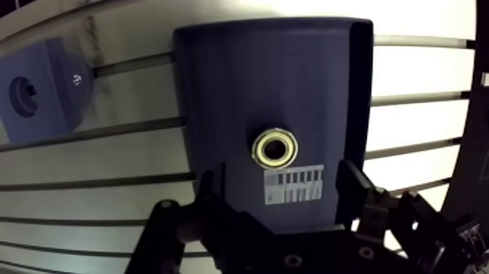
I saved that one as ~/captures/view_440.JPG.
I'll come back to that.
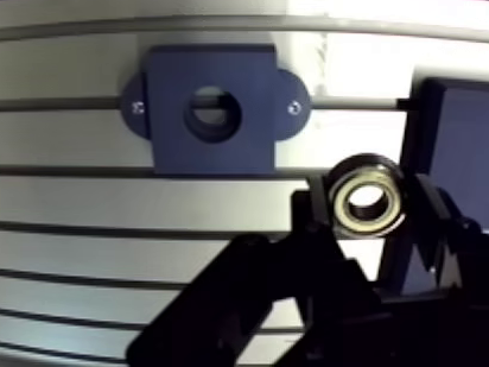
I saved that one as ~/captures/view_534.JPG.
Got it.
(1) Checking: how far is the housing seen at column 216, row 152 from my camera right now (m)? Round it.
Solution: Roughly 0.27 metres.
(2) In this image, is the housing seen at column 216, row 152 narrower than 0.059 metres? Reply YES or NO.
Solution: NO
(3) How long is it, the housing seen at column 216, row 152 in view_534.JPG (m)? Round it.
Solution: Maybe 0.12 metres.
